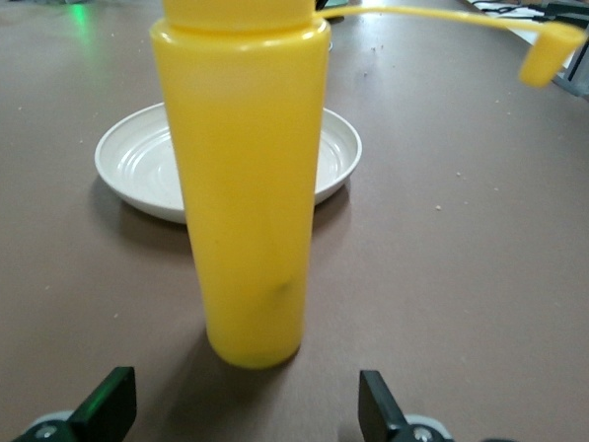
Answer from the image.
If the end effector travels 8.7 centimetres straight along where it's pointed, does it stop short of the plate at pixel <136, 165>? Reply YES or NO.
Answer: YES
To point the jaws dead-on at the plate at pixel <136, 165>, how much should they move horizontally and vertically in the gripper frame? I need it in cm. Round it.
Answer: 9 centimetres to the left, 10 centimetres up
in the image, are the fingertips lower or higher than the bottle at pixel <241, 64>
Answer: lower
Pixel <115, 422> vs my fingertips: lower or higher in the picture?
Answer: lower
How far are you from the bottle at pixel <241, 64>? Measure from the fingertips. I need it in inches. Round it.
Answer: 5 inches
